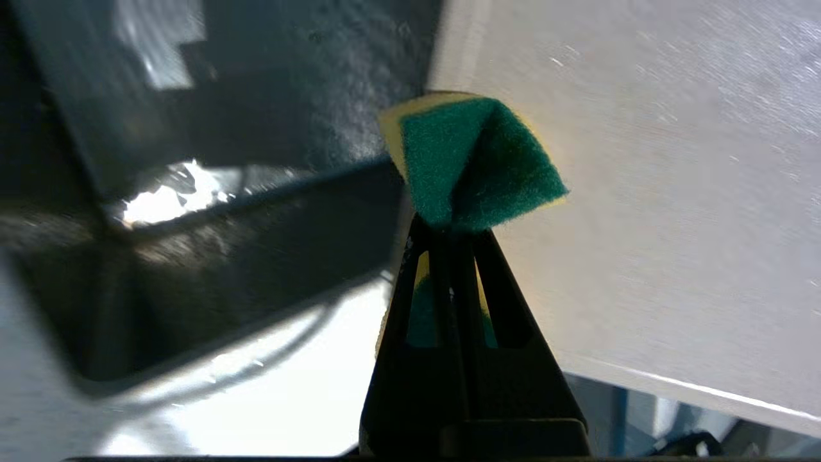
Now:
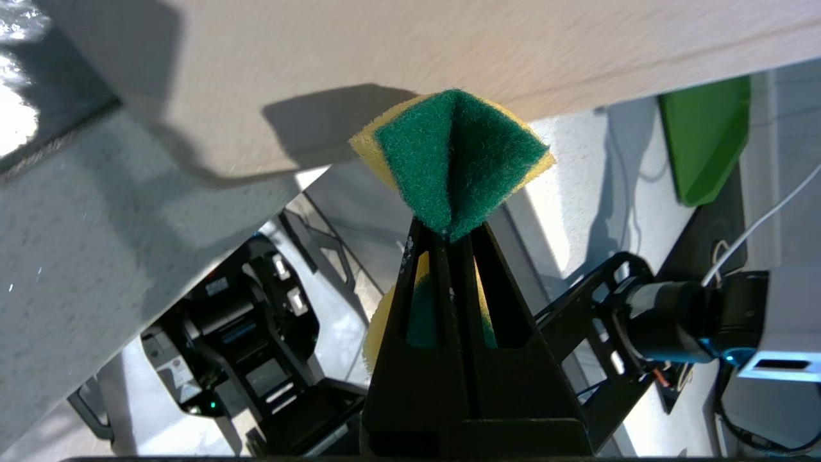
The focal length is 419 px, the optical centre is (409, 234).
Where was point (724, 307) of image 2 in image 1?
out of view
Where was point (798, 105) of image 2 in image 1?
out of view
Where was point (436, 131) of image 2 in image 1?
moved
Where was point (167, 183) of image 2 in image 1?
hidden
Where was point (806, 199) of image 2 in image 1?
out of view
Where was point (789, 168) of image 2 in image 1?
out of view
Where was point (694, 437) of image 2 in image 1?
out of view
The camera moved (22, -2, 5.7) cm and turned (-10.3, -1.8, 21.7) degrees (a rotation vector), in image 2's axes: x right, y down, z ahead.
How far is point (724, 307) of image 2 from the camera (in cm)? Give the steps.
Same point in image 1: out of view, so can't triangulate
Depth ~ 39.7 cm
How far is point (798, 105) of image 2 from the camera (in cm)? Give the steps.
Same point in image 1: out of view, so can't triangulate
Depth ~ 72.8 cm
